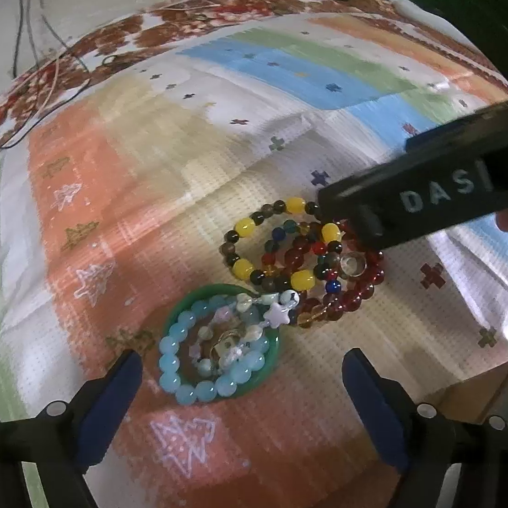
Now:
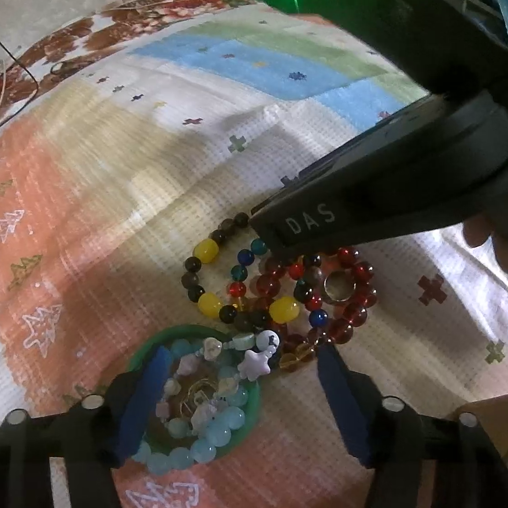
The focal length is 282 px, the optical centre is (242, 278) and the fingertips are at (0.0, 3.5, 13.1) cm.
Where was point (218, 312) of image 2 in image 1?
[249, 275]
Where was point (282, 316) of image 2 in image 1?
[302, 284]
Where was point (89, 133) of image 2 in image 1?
[145, 123]
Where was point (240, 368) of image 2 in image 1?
[265, 317]
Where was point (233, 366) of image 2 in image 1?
[259, 317]
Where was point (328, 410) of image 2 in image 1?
[337, 368]
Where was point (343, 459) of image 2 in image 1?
[344, 411]
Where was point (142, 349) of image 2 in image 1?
[184, 300]
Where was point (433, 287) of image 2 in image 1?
[433, 274]
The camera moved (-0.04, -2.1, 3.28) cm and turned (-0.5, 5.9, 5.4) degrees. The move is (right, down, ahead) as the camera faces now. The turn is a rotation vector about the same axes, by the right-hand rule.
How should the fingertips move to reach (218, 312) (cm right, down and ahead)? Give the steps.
In image 1: (249, 275)
Lens distortion: small
Corrected for the turn = (249, 275) rotated by (0.5, -5.9, -5.4) degrees = (220, 273)
Shift in y = 273 - 312 = -39 px
Pixels from centre = 273 - 278 = -5 px
Depth = (focal length × move down - pixels from centre × move ahead) / shift = (282 × (-2.1) - (-5) × 3.28) / (-39) = (-592.2 - (-16.4)) / (-39) = -575.8 / (-39) = 14.8 cm
Right of the camera = (x - centre x) × depth / focal length = (218 - 242) × 14.8 / 282 = -1.3 cm
Down from the camera = (y - centre y) × depth / focal length = (312 - 278) × 14.8 / 282 = 1.8 cm
Offset = (right, down, depth) - fingertips = (-1.3, 1.8, 14.8) - (0.0, 3.5, 13.1) = (-1.3, -1.7, 1.7) cm
Is that point where the fingertips would close? no
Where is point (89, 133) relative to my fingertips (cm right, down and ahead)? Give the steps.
In image 1: (145, 123)
Lens distortion: too large to triangulate
Estimated depth ≈ 23.5 cm
Right of the camera ≈ -16.0 cm
Down from the camera ≈ -15.3 cm
Offset = (right, down, depth) - fingertips = (-16.0, -15.3, 23.5) - (0.0, 3.5, 13.1) = (-16.0, -18.8, 10.4) cm
Is that point where the fingertips would close? no
